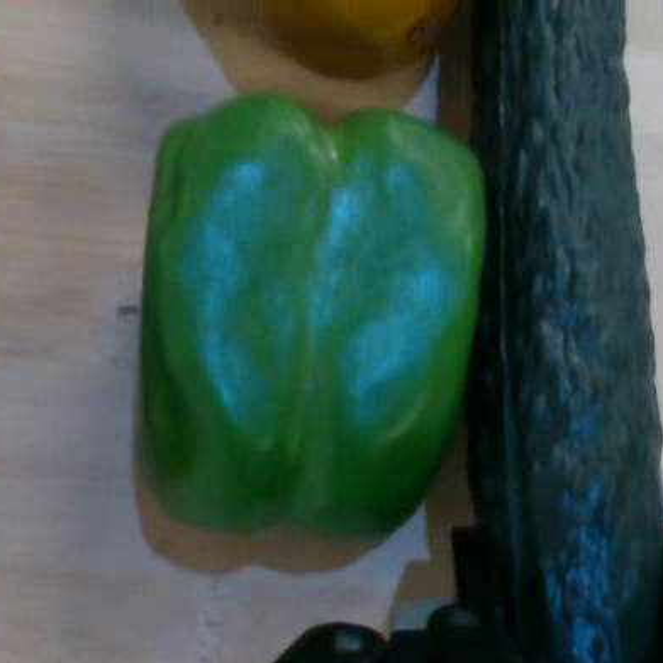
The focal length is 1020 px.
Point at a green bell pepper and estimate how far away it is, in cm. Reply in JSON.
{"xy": [304, 312], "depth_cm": 17.8}
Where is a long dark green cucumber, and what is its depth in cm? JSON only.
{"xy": [563, 373], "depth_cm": 16.9}
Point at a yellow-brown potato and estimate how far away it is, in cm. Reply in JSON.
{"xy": [345, 33], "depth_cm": 22.0}
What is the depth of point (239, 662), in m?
0.227
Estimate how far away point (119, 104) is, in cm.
25.3
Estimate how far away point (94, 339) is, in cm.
24.0
